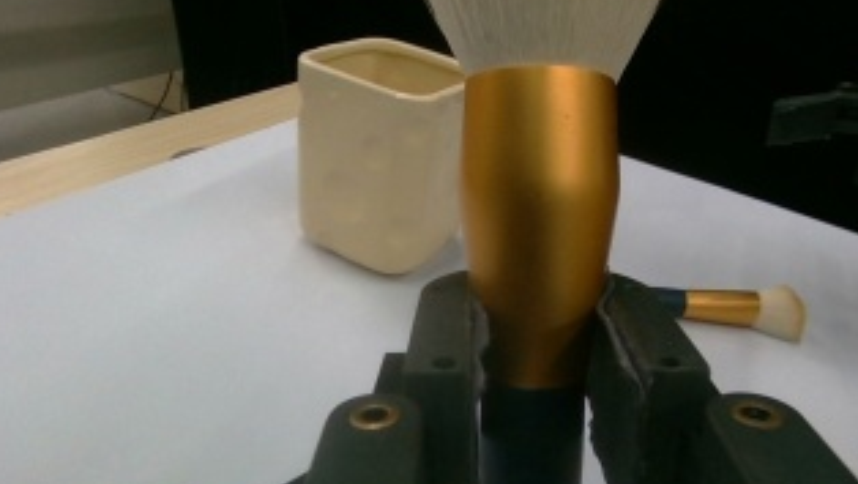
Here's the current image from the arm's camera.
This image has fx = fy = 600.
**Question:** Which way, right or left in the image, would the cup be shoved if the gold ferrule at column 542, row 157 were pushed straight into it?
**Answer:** Left

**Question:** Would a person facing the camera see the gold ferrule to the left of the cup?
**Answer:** Yes

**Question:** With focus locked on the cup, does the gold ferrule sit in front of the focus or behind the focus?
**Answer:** In front of the focus

